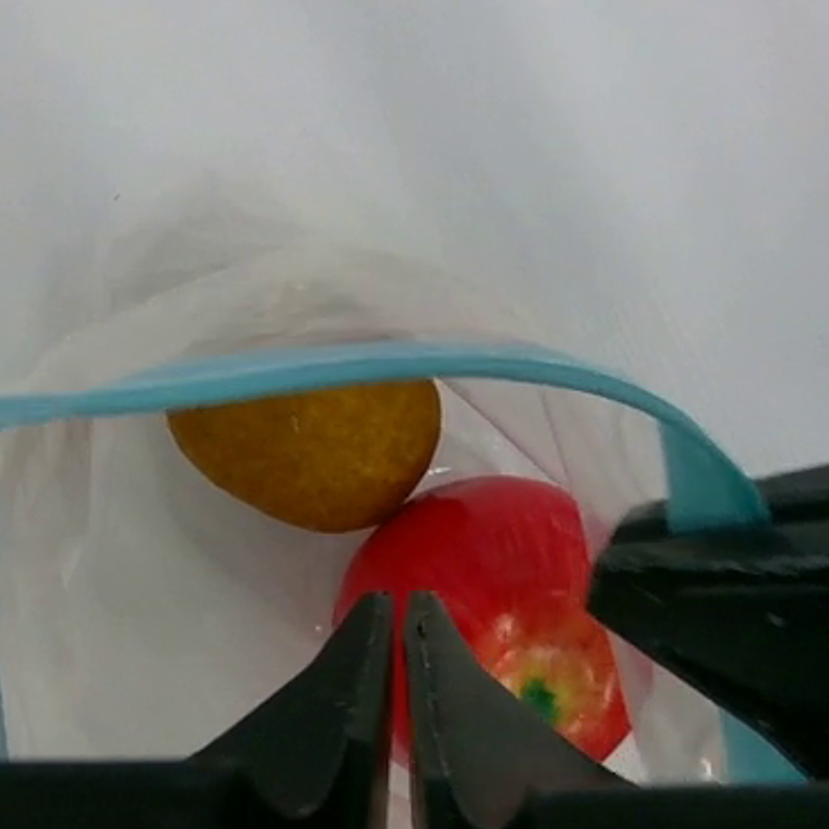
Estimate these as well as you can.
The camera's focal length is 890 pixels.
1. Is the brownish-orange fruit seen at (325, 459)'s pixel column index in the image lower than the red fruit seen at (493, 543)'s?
Yes
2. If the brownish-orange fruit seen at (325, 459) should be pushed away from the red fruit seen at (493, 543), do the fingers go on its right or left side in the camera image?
Right
